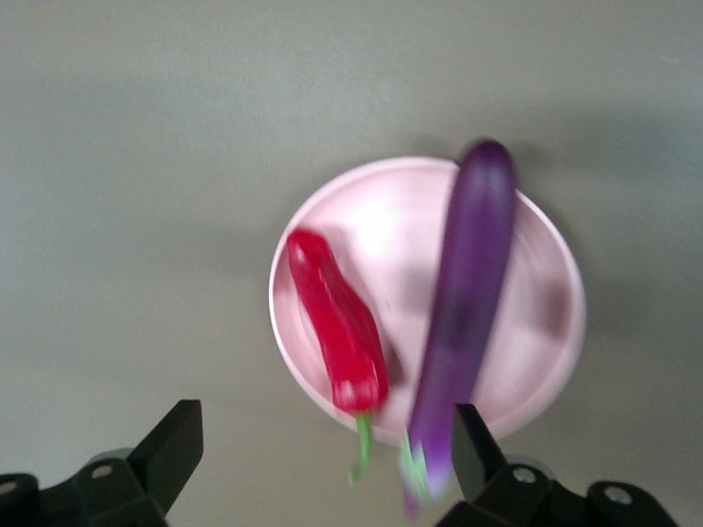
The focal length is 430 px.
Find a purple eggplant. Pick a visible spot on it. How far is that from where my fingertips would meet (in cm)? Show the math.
Where the fingertips would meet: at (328, 429), depth: about 16.4 cm
Purple eggplant: at (484, 198), depth: about 21.1 cm
Ahead = object depth - fingertip depth = 21.1 - 16.4 = 4.7 cm
Right of the fingertips: about 7.5 cm
Down from the fingertips: about -9.7 cm
Distance = sqrt(ahead^2 + right^2 + down^2) = sqrt(4.7^2 + 7.5^2 + (-9.7)^2) = 13.1 cm
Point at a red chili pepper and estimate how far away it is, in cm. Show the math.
Location: (341, 317)
Opposite edges: (323, 357), (379, 341)
Size in the image = sqrt((379 - 323)^2 + (357 - 341)^2) = 58 px
Actual size: about 3.8 cm
Depth = focal length * actual size / size in the image = 430 * 3.8 / 58 = 28.2 cm
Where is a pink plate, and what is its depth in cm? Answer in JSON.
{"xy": [379, 214], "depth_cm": 27.9}
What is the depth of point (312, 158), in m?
0.285
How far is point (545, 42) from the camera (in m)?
0.236
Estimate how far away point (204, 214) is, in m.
0.316
